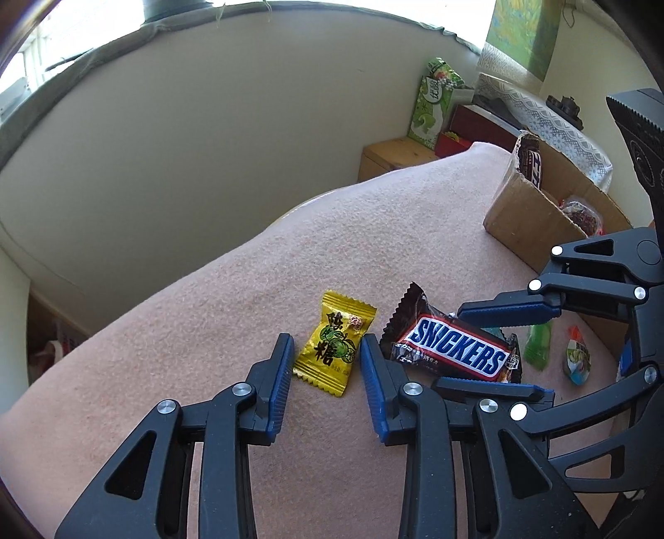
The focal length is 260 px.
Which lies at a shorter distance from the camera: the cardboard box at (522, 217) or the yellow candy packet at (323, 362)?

The yellow candy packet.

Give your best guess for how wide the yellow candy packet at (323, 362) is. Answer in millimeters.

23 mm.

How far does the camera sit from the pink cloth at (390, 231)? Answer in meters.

0.167 m.

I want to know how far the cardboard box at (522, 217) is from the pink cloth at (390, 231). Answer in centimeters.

10.1 cm.

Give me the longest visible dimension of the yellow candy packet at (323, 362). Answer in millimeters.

46 mm.

